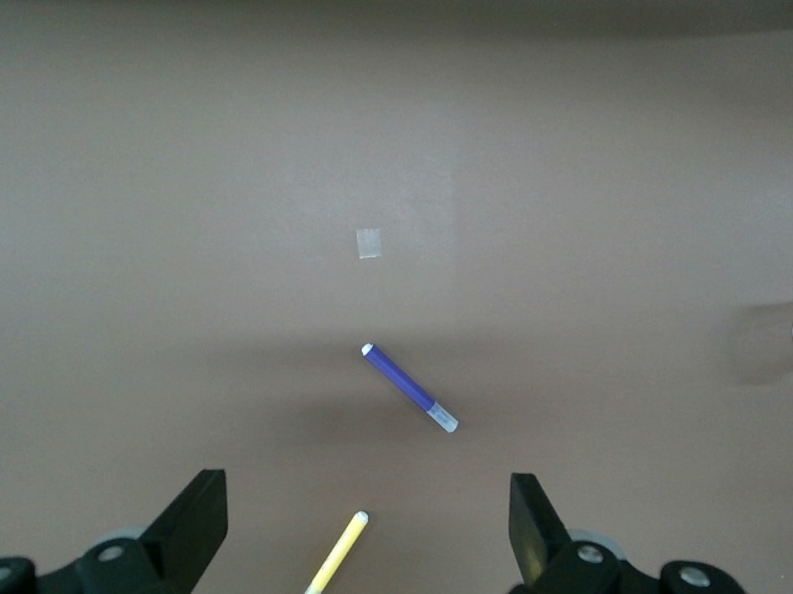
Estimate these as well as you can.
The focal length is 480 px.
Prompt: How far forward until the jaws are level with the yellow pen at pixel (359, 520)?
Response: 0.343 metres

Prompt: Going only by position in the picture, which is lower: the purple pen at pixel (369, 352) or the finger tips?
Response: the finger tips

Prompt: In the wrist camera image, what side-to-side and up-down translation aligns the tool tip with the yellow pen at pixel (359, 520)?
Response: left by 0.035 metres, down by 0.208 metres

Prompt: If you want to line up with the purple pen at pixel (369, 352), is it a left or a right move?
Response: left

